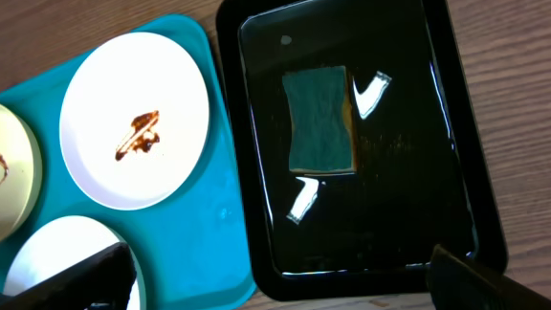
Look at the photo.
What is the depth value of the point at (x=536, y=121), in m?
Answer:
It's roughly 0.239 metres from the lens.
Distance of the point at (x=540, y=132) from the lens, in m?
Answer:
Somewhere near 0.238 metres.
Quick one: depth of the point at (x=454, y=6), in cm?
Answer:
Estimated at 26.0 centimetres.
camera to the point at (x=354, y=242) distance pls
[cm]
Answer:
That's 27.1 centimetres.
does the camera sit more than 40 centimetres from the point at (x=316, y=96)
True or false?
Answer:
False.
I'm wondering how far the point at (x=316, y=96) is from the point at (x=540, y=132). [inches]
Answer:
Estimated: 7.0 inches.
